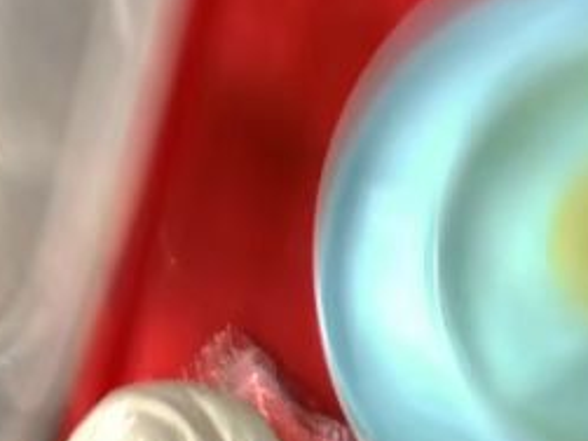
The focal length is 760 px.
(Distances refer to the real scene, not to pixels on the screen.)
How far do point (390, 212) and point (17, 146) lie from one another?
11.7 centimetres

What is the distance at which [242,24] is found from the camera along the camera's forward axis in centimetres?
24.1

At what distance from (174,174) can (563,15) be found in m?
0.124

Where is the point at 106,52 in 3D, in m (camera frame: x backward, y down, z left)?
(-0.235, -0.052, 0.059)

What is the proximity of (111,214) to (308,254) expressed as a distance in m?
0.063

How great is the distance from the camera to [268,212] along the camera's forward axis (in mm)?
241

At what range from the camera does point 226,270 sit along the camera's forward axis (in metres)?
0.239

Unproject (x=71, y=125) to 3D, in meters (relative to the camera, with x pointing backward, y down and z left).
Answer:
(-0.234, -0.030, 0.070)

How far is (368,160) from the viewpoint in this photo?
0.234 meters

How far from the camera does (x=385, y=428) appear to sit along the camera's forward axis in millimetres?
231

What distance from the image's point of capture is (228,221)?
0.786 feet

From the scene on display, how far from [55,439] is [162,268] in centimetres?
6.5

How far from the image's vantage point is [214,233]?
0.784 feet

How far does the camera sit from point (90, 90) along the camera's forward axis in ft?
0.770

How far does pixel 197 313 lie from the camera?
238 millimetres

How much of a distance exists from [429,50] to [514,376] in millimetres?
101

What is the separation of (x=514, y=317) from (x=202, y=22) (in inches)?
5.17

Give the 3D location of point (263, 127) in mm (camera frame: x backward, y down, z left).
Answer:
(-241, -29, 10)
